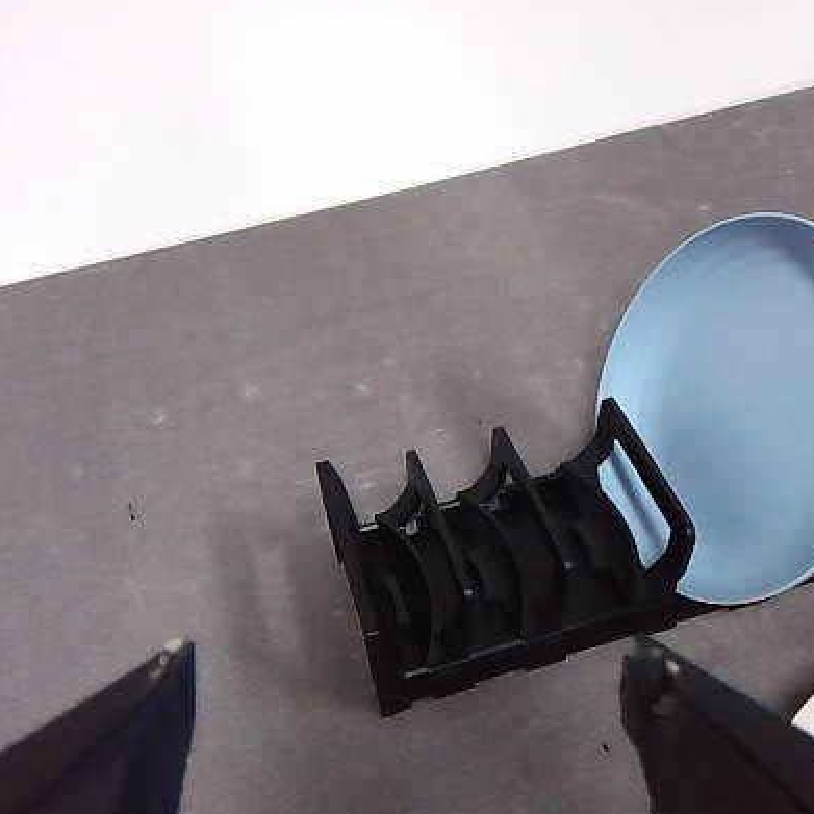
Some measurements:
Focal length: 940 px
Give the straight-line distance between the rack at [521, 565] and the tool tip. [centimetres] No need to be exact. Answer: The straight-line distance between the gripper tips and the rack at [521, 565] is 40 centimetres.
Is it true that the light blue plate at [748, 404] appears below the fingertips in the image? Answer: No.
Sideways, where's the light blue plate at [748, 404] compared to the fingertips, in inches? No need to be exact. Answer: To line the gripper up with the light blue plate at [748, 404], it needs to move 7 inches to the right.
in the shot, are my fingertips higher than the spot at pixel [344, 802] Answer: Yes.
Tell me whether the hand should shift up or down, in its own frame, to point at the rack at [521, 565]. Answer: For pointing at the rack at [521, 565], the required vertical shift in the gripper frame is down.
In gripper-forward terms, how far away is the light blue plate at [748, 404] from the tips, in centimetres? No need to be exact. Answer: Moving straight along its axis, the tool tip reaches the level of the light blue plate at [748, 404] after 38 centimetres.
